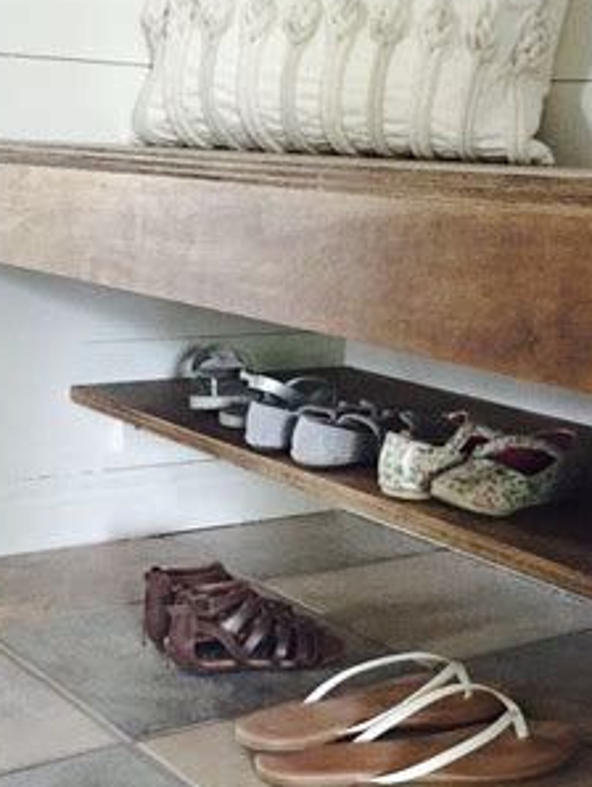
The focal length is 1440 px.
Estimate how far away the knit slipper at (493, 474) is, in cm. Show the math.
Edge pixels: (430, 480), (571, 472)
Physical size parallel to the image plane ≈ 12.3 cm
Apparent size = √((571 - 430)² + (480 - 472)²) = 141 px
Distance from the camera = focal length × physical size / apparent size = 1440 × 12.3 / 141 = 125.6 cm
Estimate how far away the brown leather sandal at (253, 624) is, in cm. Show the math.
Edge pixels: (163, 649), (342, 643)
Physical size parallel to the image plane ≈ 18.1 cm
Apparent size = √((342 - 163)² + (649 - 643)²) = 179 px
Distance from the camera = focal length × physical size / apparent size = 1440 × 18.1 / 179 = 145.6 cm
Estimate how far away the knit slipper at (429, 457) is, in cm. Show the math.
Edge pixels: (381, 493), (469, 413)
Physical size parallel to the image plane ≈ 10.8 cm
Apparent size = √((469 - 381)² + (493 - 413)²) = 119 px
Distance from the camera = focal length × physical size / apparent size = 1440 × 10.8 / 119 = 130.7 cm
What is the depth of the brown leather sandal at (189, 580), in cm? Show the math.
Edge pixels: (145, 636), (220, 562)
Physical size parallel to the image plane ≈ 11.2 cm
Apparent size = √((220 - 145)² + (636 - 562)²) = 105 px
Distance from the camera = focal length × physical size / apparent size = 1440 × 11.2 / 105 = 153.6 cm
